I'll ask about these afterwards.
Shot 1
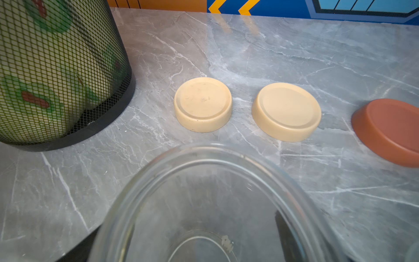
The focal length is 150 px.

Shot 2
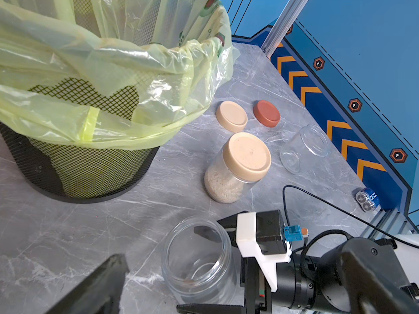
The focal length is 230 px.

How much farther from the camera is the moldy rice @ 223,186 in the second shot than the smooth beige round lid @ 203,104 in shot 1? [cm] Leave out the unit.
18.1
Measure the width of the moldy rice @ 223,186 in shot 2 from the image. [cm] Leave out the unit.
7.3
